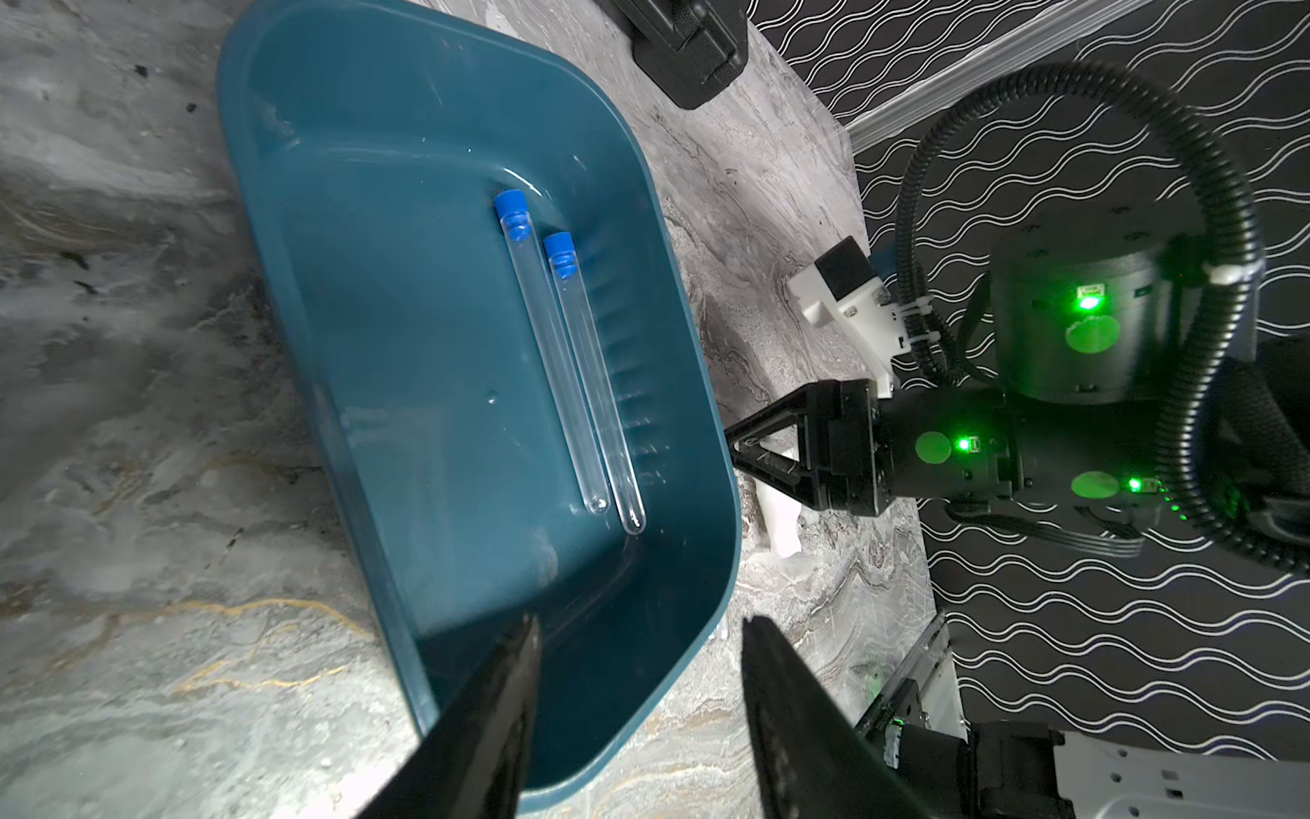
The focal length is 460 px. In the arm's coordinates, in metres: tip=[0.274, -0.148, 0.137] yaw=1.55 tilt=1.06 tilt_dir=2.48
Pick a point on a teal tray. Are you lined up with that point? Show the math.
Teal tray: pixel (396, 284)
Spot straight below the gripper: (413, 600)
Offset right in the picture ≈ -0.024 m
Offset up in the picture ≈ 0.117 m
Picture right, in the arm's axes = (cos(yaw), sin(yaw)) = (cos(1.55), sin(1.55)) = (0.021, 1.000)
Picture up, in the arm's axes = (-sin(yaw), cos(yaw)) = (-1.000, 0.021)
Move = offset right · picture right + offset up · picture up = -0.024 · (0.021, 1.000) + 0.117 · (-1.000, 0.021) = (-0.118, -0.022) m
Target = tip + move = (0.274, -0.148) + (-0.118, -0.022) = (0.156, -0.170) m
Length of the move = √((-0.118)² + (-0.022)²) = 0.120 m
Lined up (within 0.02 m)? 0.120 ≥ 0.02, so no
